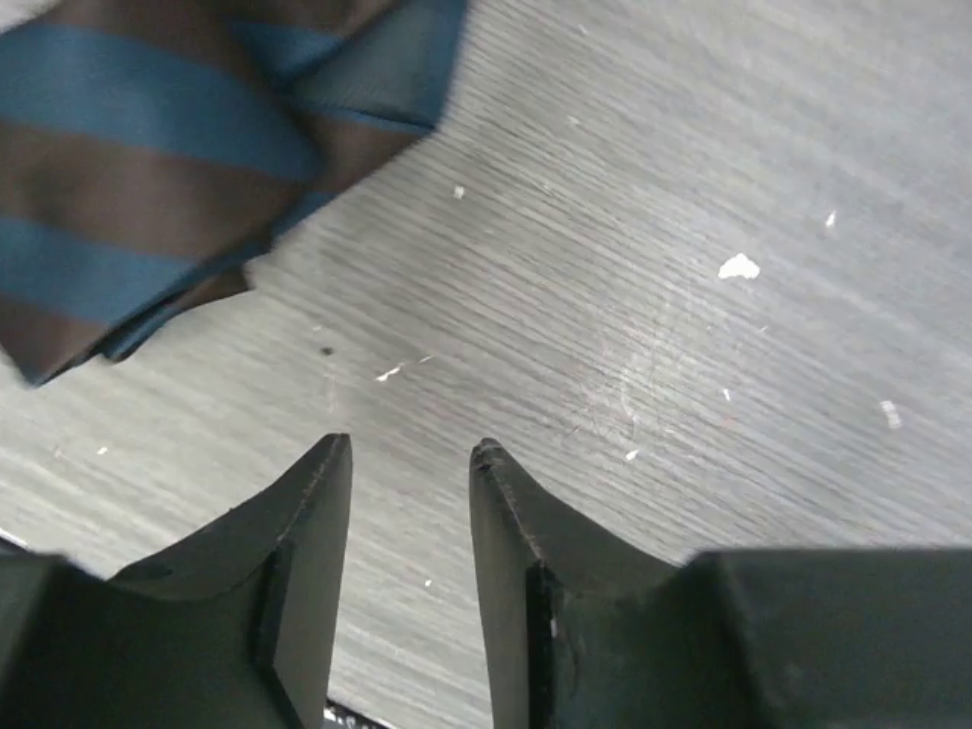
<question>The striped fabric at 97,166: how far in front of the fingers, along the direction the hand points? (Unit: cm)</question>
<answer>Around 3.6 cm forward.</answer>
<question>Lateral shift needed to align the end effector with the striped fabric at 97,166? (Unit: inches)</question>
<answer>2.5 in to the left to line up with the striped fabric at 97,166.</answer>
